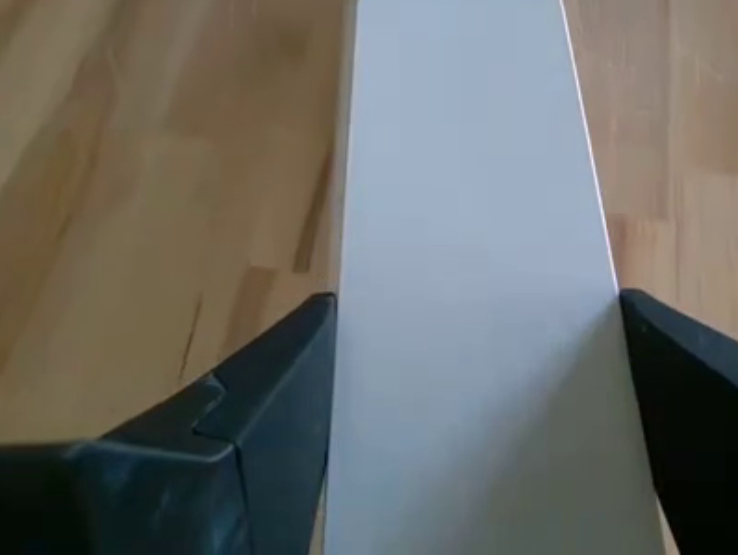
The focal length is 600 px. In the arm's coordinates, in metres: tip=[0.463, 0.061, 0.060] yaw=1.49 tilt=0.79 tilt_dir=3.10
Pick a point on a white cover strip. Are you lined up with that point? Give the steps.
White cover strip: at (466, 166)
Where the gripper would land if it went straight down: (484, 325)
Offset right in the image ≈ -0.002 m
Offset up in the image ≈ 0.028 m
Image right, in the arm's axes = (cos(yaw), sin(yaw)) = (cos(1.49), sin(1.49)) = (0.081, 0.997)
Image up, in the arm's axes = (-sin(yaw), cos(yaw)) = (-0.997, 0.081)
Move = offset right × image right + offset up × image up = -0.002 × (0.081, 0.997) + 0.028 × (-0.997, 0.081) = (-0.028, 0.000) m
Goal = tip + move = (0.463, 0.061) + (-0.028, 0.000) = (0.435, 0.061) m
Distance to move = √((-0.028)² + 0.000²) = 0.028 m
Lined up (within 0.02 m)? 0.028 ≥ 0.02, so no
